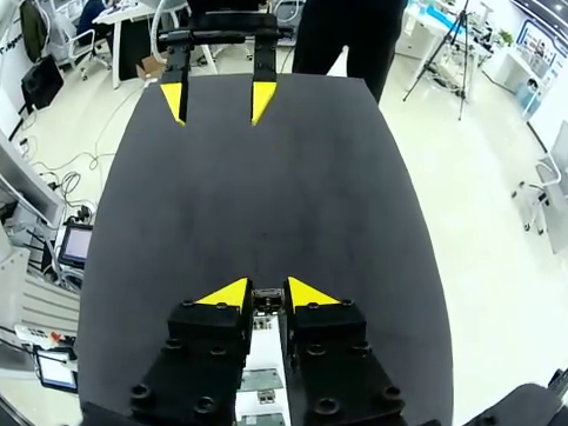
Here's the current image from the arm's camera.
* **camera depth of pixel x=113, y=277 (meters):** 0.36
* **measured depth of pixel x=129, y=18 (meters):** 1.18
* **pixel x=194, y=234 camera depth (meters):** 0.41
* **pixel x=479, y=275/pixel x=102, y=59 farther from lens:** pixel x=102, y=59
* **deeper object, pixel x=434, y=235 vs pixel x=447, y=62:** pixel x=447, y=62
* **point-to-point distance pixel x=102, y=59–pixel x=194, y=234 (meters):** 3.02
